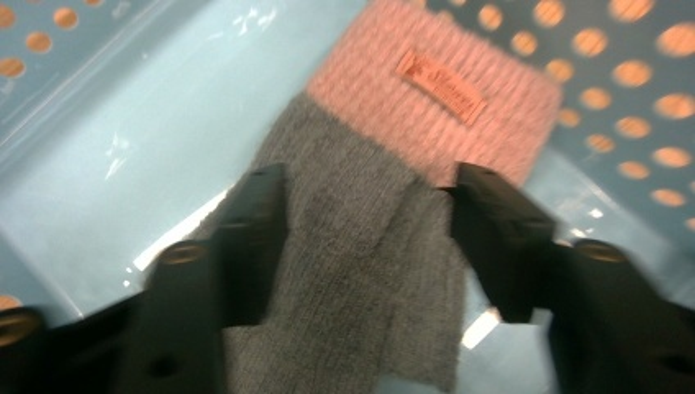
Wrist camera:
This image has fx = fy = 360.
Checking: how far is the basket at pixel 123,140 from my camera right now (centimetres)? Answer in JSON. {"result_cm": 16.3}
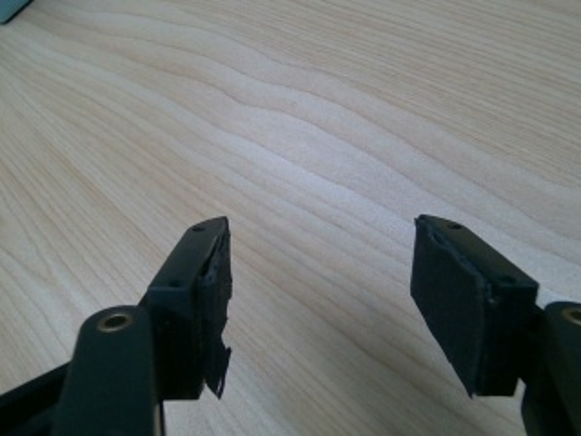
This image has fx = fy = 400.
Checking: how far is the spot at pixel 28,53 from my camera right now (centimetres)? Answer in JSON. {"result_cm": 22.2}
